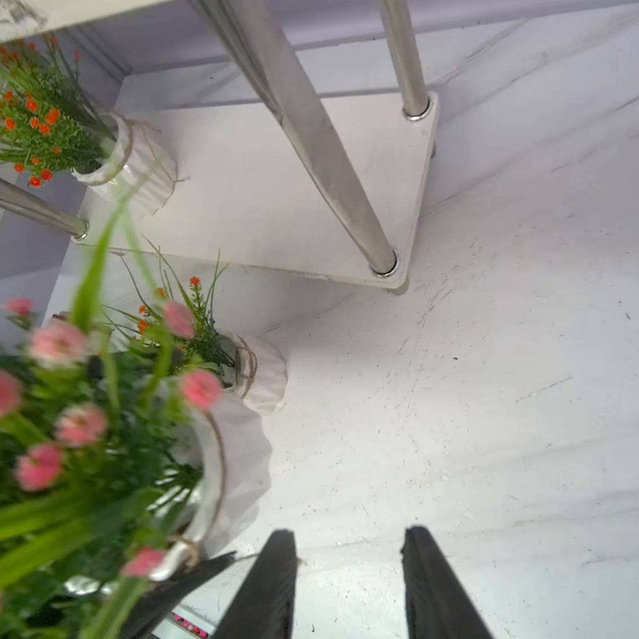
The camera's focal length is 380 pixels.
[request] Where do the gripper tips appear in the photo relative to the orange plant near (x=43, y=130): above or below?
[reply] below
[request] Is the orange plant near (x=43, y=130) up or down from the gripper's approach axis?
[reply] up
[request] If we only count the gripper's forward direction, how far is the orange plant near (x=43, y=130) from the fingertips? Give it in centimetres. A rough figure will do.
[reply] 33 cm
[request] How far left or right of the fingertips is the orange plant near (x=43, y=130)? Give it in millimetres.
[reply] left 282 mm
